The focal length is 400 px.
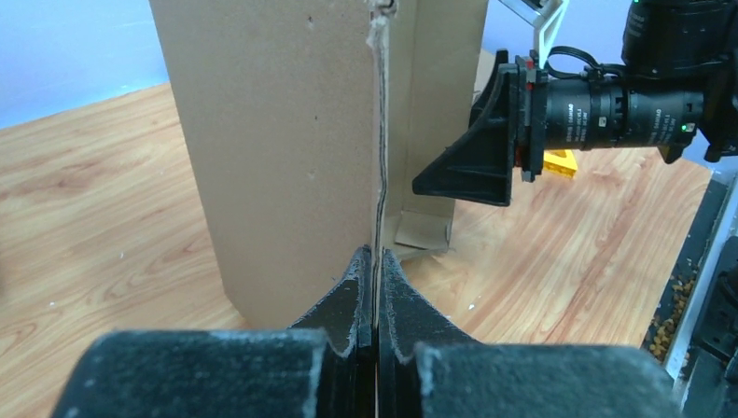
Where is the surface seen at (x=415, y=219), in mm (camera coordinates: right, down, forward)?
(50, 12, 435)

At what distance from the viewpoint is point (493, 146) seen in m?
0.291

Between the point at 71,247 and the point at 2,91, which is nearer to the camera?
the point at 71,247

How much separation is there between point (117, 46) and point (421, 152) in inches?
18.51

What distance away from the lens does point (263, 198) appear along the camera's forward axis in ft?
0.672

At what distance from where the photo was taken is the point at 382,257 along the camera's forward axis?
0.131m

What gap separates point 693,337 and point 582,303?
0.105 metres

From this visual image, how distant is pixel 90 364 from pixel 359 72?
0.100 meters

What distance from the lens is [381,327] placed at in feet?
0.269

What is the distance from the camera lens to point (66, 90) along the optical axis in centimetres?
55.3

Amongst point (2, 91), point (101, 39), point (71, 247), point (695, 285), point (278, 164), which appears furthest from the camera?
point (101, 39)

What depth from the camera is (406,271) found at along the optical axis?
0.401 m

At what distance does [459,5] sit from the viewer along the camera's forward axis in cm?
32.4

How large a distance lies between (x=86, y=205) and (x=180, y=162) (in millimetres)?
109

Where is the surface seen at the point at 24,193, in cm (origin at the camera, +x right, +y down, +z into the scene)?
(-36.6, -1.6, 43.3)

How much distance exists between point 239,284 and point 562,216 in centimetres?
38.0

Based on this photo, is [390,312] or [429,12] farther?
[429,12]

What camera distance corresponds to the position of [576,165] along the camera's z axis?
54.1 cm

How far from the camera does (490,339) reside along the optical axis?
1.161 ft

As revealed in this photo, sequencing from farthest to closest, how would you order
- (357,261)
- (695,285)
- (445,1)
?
(695,285), (445,1), (357,261)

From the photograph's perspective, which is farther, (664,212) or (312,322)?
(664,212)

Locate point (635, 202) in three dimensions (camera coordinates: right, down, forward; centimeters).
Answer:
(35.0, -0.8, 51.5)

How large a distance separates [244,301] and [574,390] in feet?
1.034
